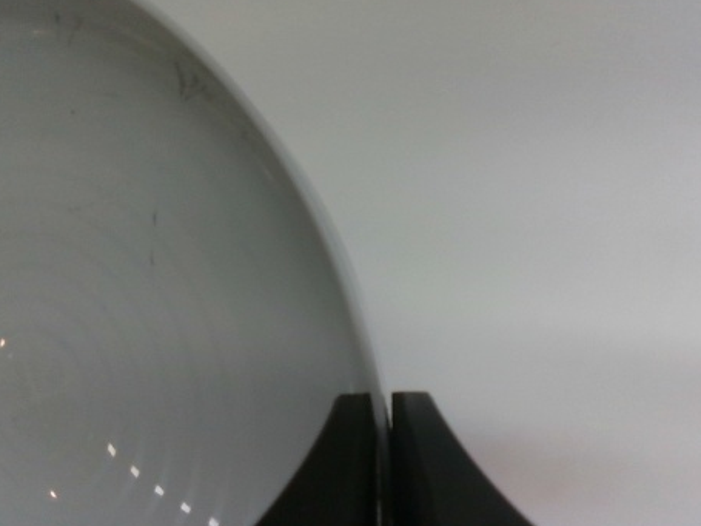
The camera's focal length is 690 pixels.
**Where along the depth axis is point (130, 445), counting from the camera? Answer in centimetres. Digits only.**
14.5

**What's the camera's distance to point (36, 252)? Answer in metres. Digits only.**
0.143

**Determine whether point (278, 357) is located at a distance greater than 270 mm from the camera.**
Nope.

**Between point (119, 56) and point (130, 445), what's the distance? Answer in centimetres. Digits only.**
7.9

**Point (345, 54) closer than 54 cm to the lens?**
Yep.

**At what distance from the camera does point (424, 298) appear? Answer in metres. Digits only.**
0.321

